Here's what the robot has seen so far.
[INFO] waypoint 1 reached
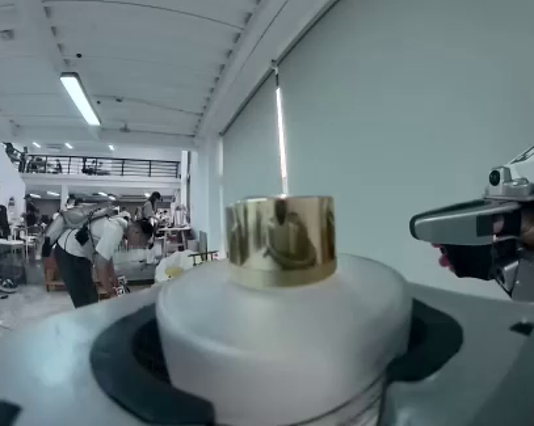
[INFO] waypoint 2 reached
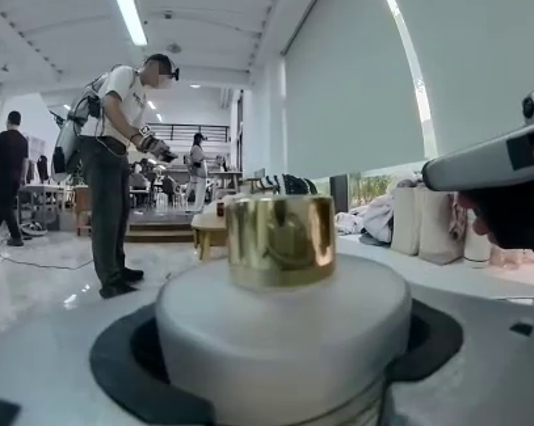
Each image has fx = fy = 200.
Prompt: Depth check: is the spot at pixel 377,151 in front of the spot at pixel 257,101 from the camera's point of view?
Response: Yes

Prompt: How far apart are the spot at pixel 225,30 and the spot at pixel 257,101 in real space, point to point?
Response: Roughly 1.19 meters

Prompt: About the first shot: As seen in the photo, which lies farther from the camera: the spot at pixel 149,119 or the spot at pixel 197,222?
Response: The spot at pixel 197,222

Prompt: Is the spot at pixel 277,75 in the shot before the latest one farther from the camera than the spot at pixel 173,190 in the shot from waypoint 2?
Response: No

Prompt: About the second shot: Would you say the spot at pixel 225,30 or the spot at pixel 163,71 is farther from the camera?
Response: The spot at pixel 225,30

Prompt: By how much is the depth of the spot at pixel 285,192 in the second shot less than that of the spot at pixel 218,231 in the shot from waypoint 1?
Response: 1.73 meters

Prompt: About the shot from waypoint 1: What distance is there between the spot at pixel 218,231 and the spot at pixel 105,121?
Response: Roughly 2.79 meters

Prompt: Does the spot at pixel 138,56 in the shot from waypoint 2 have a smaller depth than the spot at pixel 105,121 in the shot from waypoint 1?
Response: Yes

